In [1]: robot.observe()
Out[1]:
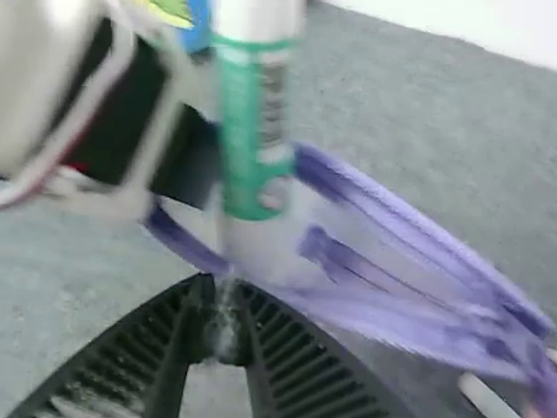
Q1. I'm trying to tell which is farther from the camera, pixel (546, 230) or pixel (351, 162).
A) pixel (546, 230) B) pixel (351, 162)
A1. B)

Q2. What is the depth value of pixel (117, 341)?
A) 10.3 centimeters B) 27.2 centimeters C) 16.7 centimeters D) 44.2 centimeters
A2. A)

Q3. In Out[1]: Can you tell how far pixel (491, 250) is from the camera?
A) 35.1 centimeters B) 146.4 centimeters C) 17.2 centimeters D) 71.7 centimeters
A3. A)

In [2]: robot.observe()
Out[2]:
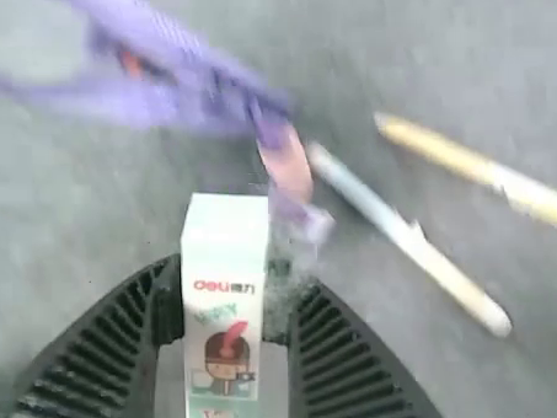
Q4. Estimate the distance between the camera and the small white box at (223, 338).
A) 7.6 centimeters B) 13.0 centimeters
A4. B)

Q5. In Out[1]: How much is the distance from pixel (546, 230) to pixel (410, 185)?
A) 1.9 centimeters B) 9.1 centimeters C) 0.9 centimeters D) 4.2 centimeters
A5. B)

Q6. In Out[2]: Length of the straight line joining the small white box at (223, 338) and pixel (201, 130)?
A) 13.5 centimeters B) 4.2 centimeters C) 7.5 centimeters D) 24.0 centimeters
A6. D)

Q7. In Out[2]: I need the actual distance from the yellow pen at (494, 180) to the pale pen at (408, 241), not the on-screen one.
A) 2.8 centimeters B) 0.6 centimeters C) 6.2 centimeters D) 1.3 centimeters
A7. C)

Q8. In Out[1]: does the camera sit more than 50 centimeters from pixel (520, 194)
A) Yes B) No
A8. B)

